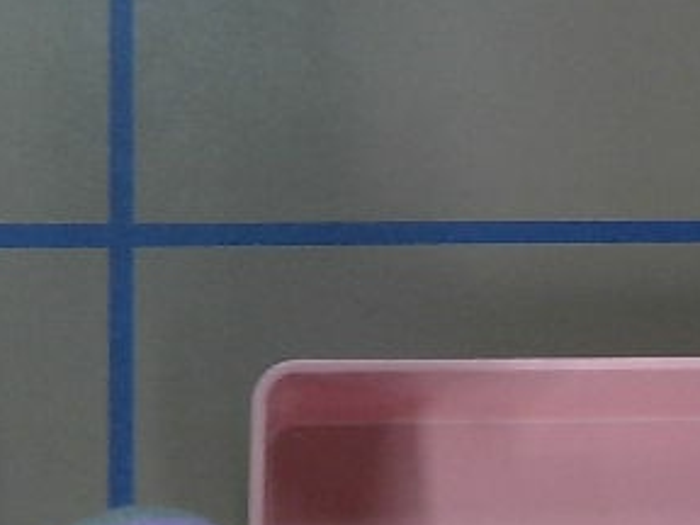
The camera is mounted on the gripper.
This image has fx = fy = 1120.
How far is pixel (x=10, y=370) located from pixel (x=30, y=113)?
Options: 2.1 inches | 4.3 inches
Answer: 4.3 inches
Compute the depth of pixel (x=195, y=302) in camera coordinates.
Options: 9.8 inches | 18.6 inches | 5.2 inches
Answer: 18.6 inches
Give an estimate of the distance between pixel (x=195, y=302) and pixel (x=122, y=229).
Options: 1.7 inches | 0.8 inches
Answer: 1.7 inches
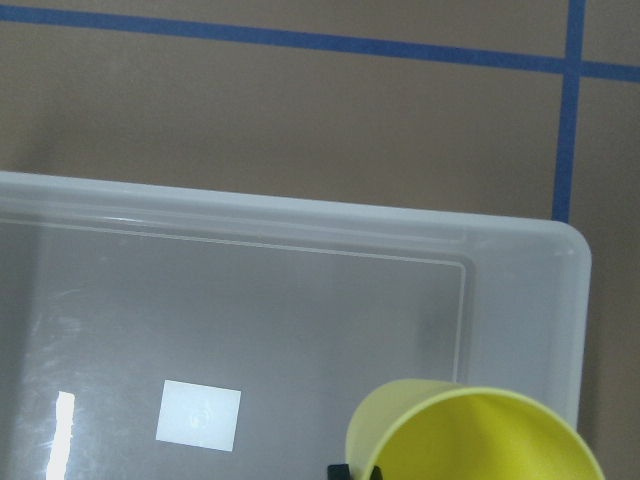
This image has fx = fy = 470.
How far is pixel (x=132, y=235) located from pixel (x=429, y=294)?
Options: 4.4 inches | 7.0 inches | 11.1 inches
Answer: 7.0 inches
Compute the depth of pixel (x=429, y=294) in camera coordinates.
Options: 10.6 inches | 16.8 inches | 6.7 inches | 4.3 inches
Answer: 10.6 inches
Give an estimate of the distance between pixel (x=62, y=15) and pixel (x=55, y=436).
Options: 9.9 inches | 5.0 inches
Answer: 9.9 inches
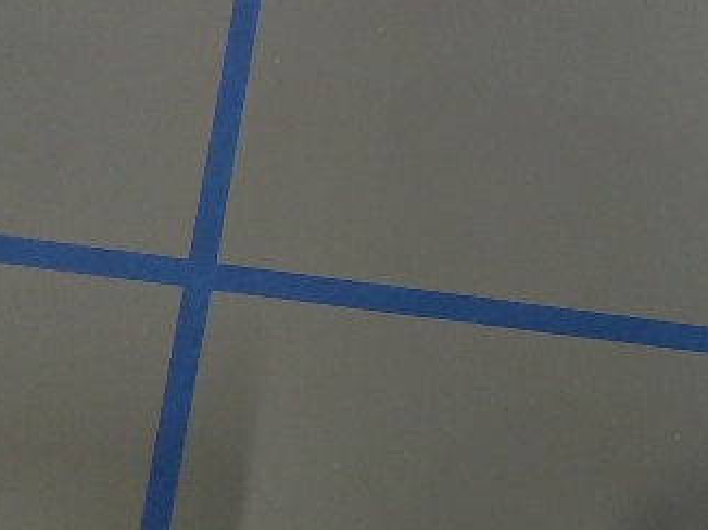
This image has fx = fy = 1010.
How far is pixel (x=51, y=226) located from pixel (x=483, y=435)?
Options: 6.8 inches | 4.0 inches
Answer: 6.8 inches
Compute the depth of pixel (x=483, y=435) in camera coordinates.
Options: 8.6 inches | 5.1 inches | 14.5 inches | 3.0 inches
Answer: 14.5 inches
Give an estimate of the distance between pixel (x=120, y=276) and pixel (x=38, y=431).
Options: 1.4 inches | 2.3 inches
Answer: 2.3 inches
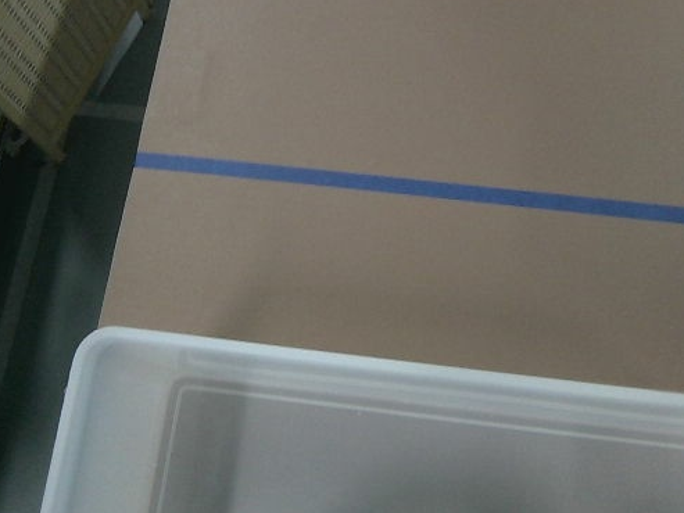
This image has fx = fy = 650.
How far is pixel (x=190, y=401) located from pixel (x=530, y=133)?
Options: 4.9 inches | 9.7 inches
Answer: 9.7 inches
Compute the depth of pixel (x=190, y=401) in camera coordinates.
Options: 27.3 inches | 13.7 inches
Answer: 13.7 inches
Give an estimate of the distance between pixel (x=455, y=153) and pixel (x=196, y=32).
Options: 7.1 inches | 4.3 inches
Answer: 7.1 inches
